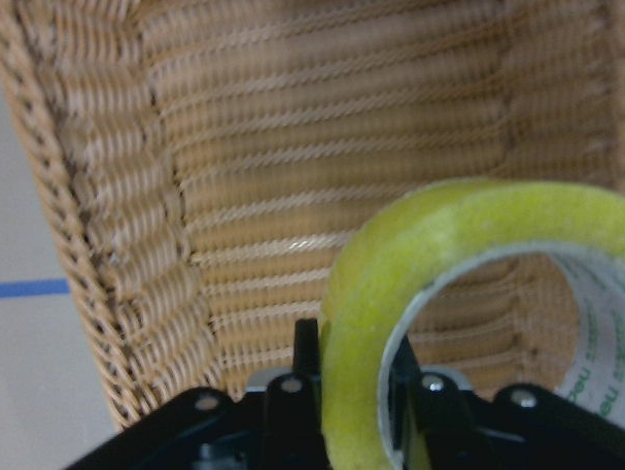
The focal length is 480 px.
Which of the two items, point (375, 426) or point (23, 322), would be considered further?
point (23, 322)

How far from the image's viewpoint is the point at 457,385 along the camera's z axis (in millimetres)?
111

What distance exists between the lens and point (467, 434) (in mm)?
86

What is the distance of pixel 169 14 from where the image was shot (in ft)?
0.714

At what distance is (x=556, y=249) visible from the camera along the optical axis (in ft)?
0.381

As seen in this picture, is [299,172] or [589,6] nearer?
[589,6]

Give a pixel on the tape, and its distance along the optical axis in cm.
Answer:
(441, 233), 11.5 cm

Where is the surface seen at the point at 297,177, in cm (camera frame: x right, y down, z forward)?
(-0.8, -2.8, 23.5)

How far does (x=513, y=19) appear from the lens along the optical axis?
0.685 feet

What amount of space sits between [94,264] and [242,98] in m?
0.099

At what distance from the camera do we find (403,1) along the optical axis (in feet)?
0.696

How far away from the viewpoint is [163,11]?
0.217 meters

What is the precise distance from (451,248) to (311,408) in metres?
0.049

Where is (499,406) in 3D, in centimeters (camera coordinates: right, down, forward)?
(4.2, 3.8, 10.7)

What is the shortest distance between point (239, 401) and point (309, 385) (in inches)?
0.65

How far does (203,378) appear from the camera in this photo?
243 mm

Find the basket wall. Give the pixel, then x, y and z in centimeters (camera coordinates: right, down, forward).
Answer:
[111, 242], at (-8.1, 0.3, 19.6)

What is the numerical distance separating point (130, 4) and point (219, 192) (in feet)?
0.302
